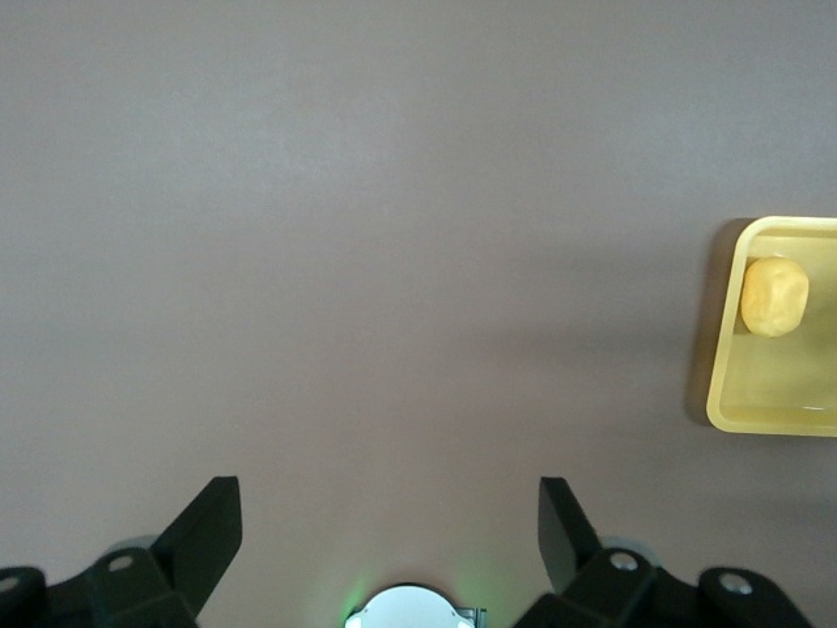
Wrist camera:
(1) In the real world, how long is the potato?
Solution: Probably 8.8 cm.
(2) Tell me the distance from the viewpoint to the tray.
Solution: Estimated at 61.3 cm.
